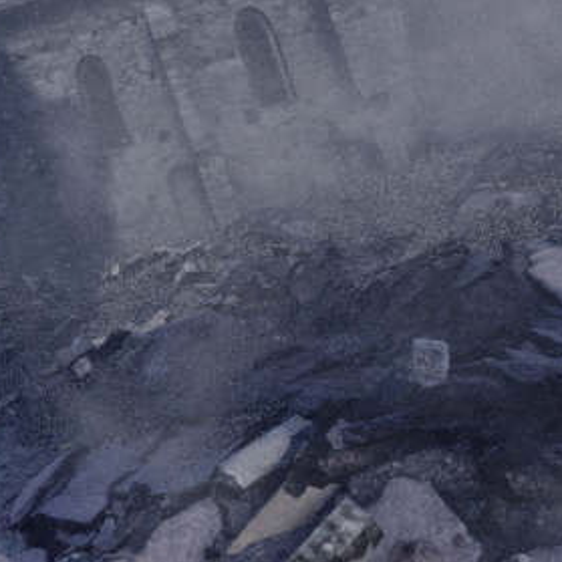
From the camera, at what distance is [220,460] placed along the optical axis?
13.6ft

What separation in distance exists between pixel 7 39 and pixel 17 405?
39.5 feet

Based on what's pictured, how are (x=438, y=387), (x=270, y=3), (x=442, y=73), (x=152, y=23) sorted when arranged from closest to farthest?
(x=438, y=387) → (x=152, y=23) → (x=270, y=3) → (x=442, y=73)

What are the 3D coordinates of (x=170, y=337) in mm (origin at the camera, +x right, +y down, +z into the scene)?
(-1208, 561, 6926)

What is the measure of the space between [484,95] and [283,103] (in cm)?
530

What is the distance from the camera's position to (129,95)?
15895 mm

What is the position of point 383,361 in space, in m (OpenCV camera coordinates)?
(0.68, 0.52, 4.94)

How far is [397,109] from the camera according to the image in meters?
17.2

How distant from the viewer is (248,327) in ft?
22.4

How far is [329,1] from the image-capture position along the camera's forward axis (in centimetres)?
1536

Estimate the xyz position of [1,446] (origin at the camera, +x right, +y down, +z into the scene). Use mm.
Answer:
(-2848, 1643, 6473)

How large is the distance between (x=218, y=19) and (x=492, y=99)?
24.6 feet

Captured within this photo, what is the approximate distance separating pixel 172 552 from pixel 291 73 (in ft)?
48.7

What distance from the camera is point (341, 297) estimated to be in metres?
6.53

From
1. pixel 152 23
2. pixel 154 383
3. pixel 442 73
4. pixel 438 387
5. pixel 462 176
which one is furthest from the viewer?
pixel 442 73

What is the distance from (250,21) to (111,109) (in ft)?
14.5

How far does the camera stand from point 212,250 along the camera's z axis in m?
12.2

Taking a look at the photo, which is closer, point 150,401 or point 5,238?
point 150,401

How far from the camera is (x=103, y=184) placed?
16219 mm

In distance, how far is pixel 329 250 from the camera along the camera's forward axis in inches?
299

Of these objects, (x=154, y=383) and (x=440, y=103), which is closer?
(x=154, y=383)

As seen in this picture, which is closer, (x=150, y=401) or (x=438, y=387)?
(x=438, y=387)

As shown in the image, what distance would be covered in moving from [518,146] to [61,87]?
35.3 ft
